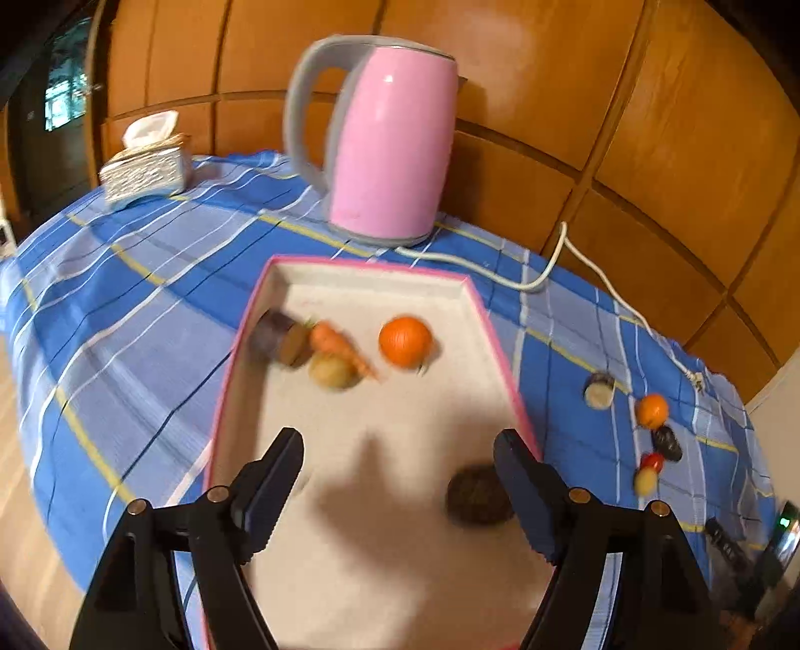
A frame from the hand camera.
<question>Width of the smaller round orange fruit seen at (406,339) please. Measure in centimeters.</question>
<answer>Something like 3.9cm.</answer>
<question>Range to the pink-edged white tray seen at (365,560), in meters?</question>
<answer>It's about 0.137m away.</answer>
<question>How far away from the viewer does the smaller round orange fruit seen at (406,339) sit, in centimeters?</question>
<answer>The camera is 21.7cm from the smaller round orange fruit seen at (406,339).</answer>
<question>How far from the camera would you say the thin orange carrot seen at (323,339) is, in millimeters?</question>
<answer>It's about 211mm away.</answer>
